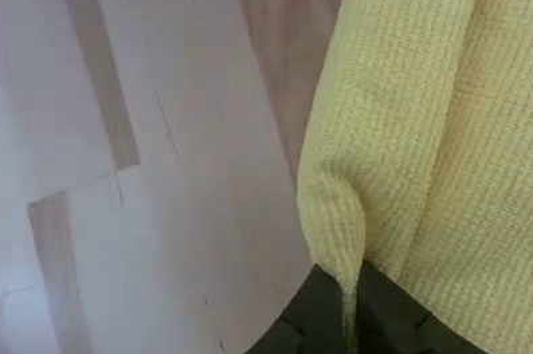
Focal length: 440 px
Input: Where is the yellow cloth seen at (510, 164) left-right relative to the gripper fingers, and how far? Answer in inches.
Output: right: 1.7
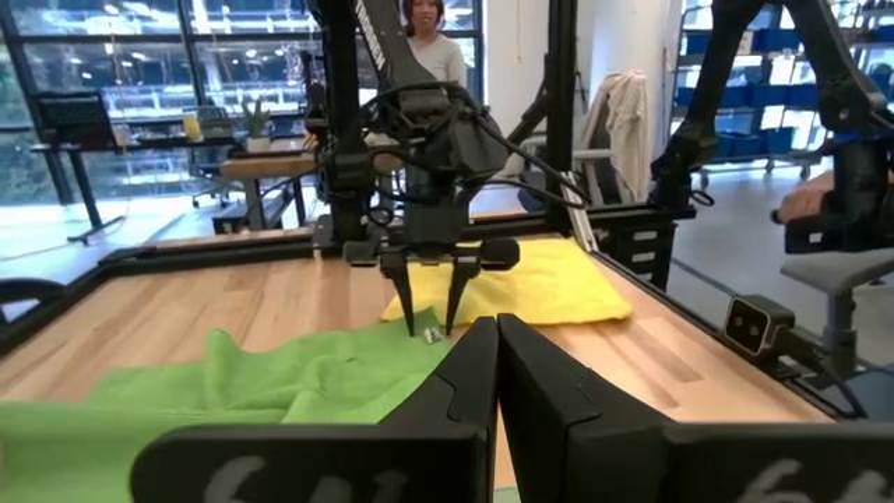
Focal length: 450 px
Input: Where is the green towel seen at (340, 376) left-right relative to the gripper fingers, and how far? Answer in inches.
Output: left: 4.4
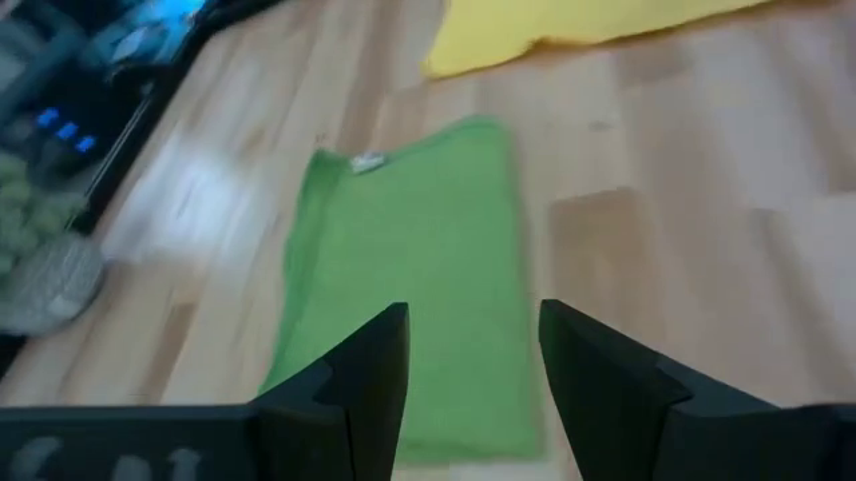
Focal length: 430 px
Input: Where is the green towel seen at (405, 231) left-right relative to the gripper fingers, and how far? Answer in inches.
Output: left: 1.1
